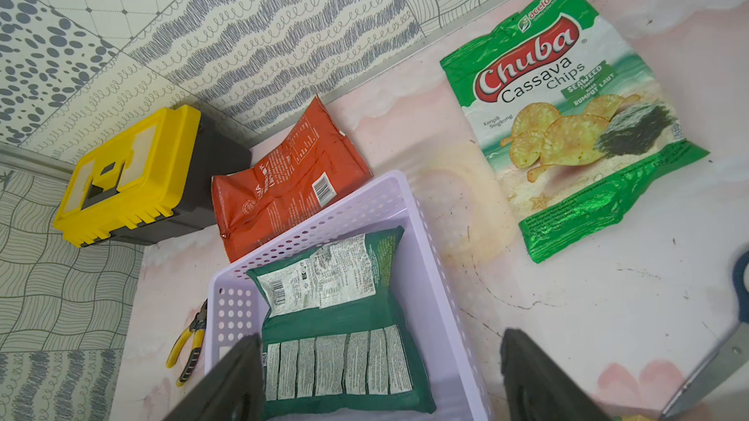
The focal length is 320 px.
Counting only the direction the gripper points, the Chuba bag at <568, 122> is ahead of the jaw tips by twenty-eight centimetres.
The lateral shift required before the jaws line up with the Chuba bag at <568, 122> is twenty-one centimetres right.
